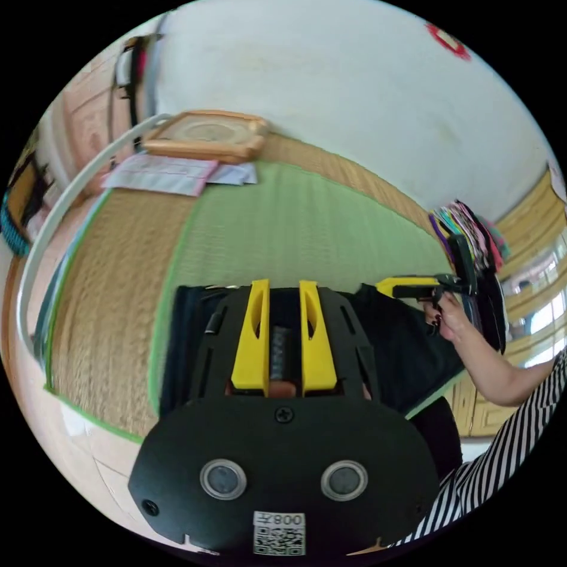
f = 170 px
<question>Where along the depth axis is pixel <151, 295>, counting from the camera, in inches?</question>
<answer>~11.5 inches.</answer>
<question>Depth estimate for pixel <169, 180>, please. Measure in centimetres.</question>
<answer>~39.1 centimetres.</answer>
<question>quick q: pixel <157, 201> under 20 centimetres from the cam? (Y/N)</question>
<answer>N.</answer>
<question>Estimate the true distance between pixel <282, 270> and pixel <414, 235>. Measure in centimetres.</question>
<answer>~89.6 centimetres.</answer>
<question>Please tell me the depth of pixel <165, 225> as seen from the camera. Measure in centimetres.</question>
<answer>~36.2 centimetres.</answer>
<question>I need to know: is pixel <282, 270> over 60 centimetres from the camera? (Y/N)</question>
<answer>N.</answer>
